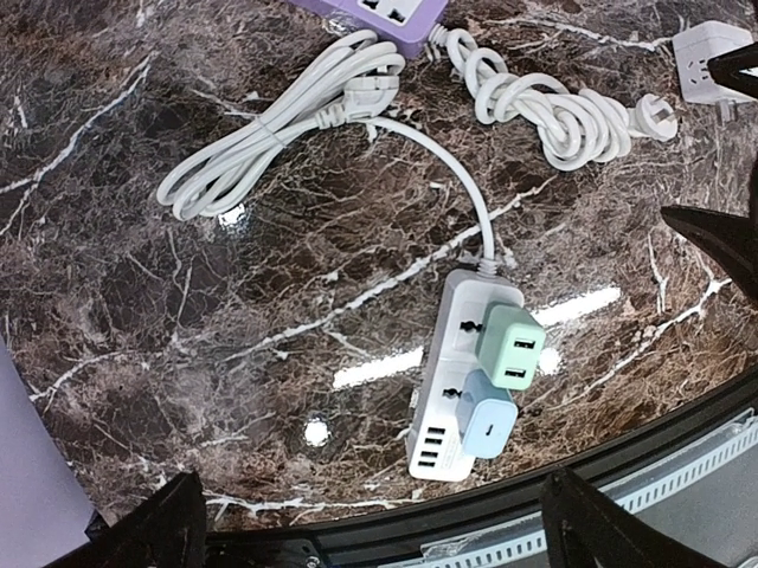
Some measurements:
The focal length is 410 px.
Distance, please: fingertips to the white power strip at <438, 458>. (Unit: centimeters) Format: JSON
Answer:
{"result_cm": 21.0}
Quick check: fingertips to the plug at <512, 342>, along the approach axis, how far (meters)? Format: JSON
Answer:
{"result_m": 0.118}
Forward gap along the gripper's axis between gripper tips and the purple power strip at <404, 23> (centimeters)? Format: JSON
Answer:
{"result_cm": 19.8}
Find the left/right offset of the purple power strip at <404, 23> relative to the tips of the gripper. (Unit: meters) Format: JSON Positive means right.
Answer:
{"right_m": 0.018}
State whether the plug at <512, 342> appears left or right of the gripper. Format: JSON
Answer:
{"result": "right"}
